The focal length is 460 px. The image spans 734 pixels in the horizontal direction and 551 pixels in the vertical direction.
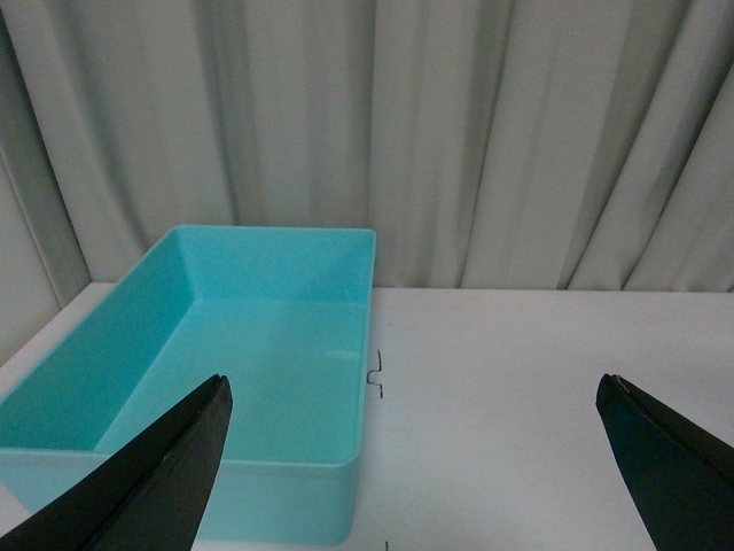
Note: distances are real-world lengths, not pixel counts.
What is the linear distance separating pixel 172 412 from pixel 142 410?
0.398m

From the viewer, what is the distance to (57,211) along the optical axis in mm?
562

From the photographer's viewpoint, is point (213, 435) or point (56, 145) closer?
point (213, 435)

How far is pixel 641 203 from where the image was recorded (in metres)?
0.545

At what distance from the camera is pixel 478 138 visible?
51.4 centimetres

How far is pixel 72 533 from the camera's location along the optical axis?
0.194 feet

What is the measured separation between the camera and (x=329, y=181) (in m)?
0.539

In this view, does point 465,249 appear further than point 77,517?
Yes

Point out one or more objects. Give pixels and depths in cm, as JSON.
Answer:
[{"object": "teal bin", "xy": [69, 390], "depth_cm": 36.5}]

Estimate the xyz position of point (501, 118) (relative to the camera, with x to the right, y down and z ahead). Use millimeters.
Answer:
(144, -173, 484)

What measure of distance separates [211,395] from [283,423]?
0.347m

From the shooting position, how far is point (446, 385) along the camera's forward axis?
1.526ft

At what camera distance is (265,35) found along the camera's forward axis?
0.448 metres

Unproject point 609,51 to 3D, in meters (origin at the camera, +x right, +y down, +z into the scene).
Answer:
(0.238, -0.226, 0.443)

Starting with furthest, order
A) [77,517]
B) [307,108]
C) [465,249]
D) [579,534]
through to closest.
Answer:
[465,249] → [307,108] → [579,534] → [77,517]

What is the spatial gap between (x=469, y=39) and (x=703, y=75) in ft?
0.798

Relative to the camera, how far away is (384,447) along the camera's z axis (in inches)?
15.70

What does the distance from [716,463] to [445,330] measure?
1.549 feet
